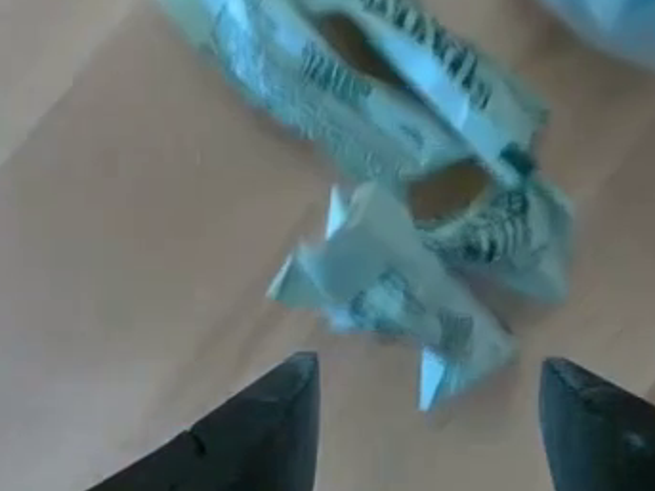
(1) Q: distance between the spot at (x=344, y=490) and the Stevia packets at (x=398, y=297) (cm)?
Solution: My estimate is 5.6 centimeters.
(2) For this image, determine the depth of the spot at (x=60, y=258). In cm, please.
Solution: Looks like 12.0 centimeters.
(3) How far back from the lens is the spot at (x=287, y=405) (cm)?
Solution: Close to 8.7 centimeters.
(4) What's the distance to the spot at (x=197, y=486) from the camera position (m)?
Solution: The spot at (x=197, y=486) sits about 0.062 meters away.
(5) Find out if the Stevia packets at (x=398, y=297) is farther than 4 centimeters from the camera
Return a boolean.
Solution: true
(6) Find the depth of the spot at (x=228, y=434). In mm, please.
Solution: It's 75 millimeters away.
